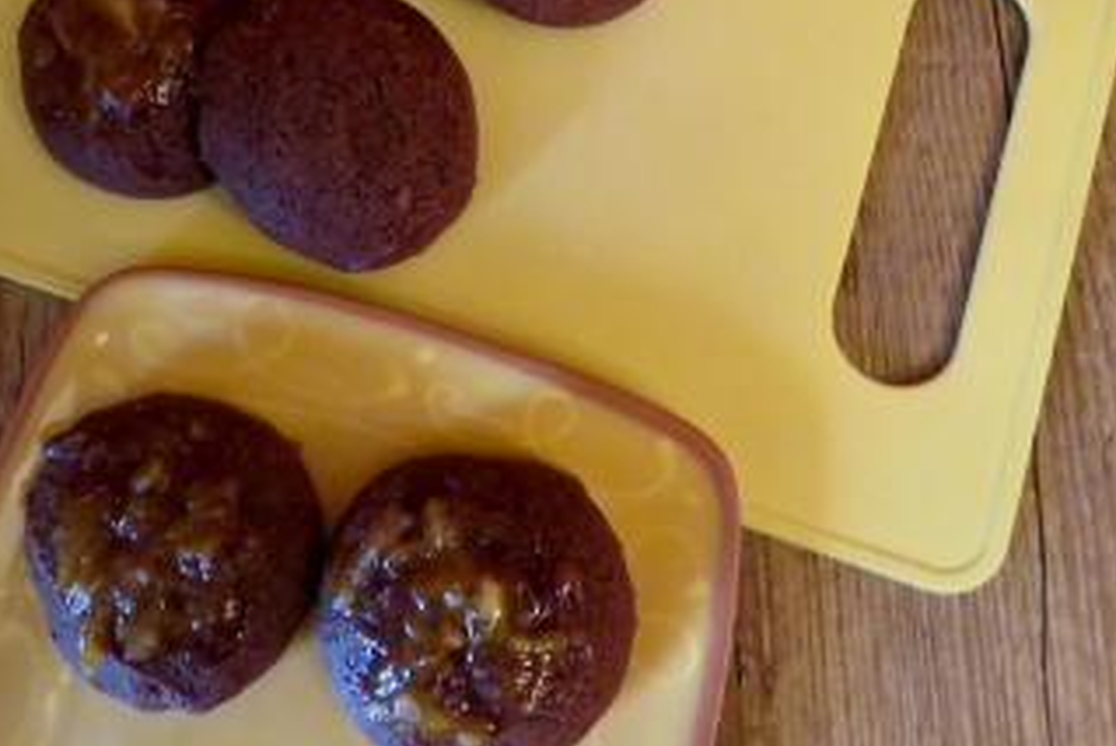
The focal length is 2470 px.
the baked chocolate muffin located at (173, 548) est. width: 58 mm
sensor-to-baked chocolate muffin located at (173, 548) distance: 479 mm
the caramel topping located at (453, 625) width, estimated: 46 mm
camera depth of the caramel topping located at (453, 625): 473 mm
